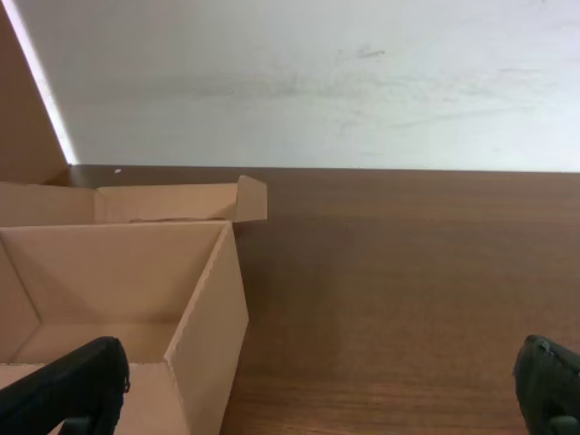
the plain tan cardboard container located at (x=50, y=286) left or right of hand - left
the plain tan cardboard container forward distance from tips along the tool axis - 200 mm
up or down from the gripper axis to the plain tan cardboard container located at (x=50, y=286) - down
